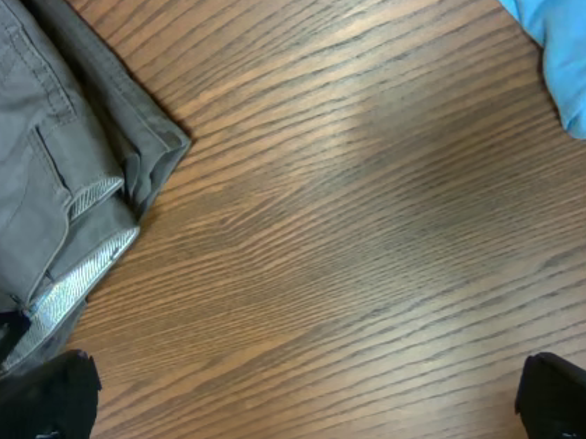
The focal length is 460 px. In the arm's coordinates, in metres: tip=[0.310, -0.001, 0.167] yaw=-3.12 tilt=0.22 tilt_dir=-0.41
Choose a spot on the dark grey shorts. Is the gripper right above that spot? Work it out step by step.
Dark grey shorts: pixel (24, 147)
Where the gripper would land: (370, 169)
Error right in the image ~ -0.234 m
Error up in the image ~ 0.003 m
Image right, in the arm's axes = (cos(yaw), sin(yaw)) = (cos(-3.12), sin(-3.12)) = (-1.000, -0.022)
Image up, in the arm's axes = (-sin(yaw), cos(yaw)) = (0.022, -1.000)
Move = error right * image right + error up * image up = -0.234 * (-1.000, -0.022) + 0.003 * (0.022, -1.000) = (0.234, 0.002) m
New position = tip + move = (0.310, -0.001) + (0.234, 0.002) = (0.544, 0.001) m
Distance to move = sqrt(0.234**2 + 0.002**2) = 0.234 m
Lined up (within 0.02 m)? 0.234 >= 0.02, so no
